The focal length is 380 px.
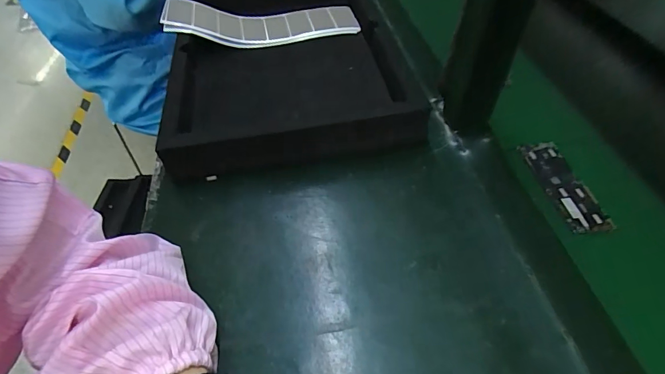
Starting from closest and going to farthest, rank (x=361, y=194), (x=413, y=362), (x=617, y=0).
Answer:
(x=413, y=362) → (x=361, y=194) → (x=617, y=0)

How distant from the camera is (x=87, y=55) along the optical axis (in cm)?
72.9

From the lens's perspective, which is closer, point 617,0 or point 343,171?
point 343,171

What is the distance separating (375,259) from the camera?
35.1cm

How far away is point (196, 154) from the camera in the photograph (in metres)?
0.399

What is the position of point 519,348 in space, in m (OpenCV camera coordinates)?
(0.144, 0.125, 0.293)

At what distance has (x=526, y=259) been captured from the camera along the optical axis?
0.337m

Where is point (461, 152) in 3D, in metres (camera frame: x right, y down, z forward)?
(0.143, -0.038, 0.421)

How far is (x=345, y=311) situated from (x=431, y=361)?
0.077 m

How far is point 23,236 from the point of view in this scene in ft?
0.742

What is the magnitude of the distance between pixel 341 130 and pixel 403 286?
0.568ft

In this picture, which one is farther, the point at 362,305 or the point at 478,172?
the point at 478,172

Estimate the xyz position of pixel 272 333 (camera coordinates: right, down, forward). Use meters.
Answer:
(-0.049, 0.119, 0.309)

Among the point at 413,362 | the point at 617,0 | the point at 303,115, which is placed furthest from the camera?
the point at 617,0

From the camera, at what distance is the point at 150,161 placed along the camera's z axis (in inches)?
51.96

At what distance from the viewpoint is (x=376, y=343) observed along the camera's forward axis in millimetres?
303

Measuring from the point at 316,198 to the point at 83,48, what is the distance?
2.039 feet

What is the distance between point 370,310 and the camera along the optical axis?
1.051 feet

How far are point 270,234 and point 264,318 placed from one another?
8.5 centimetres

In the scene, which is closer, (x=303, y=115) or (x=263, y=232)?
(x=263, y=232)

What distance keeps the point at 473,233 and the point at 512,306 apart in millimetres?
73

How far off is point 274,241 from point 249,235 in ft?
0.090

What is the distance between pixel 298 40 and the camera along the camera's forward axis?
0.599 m
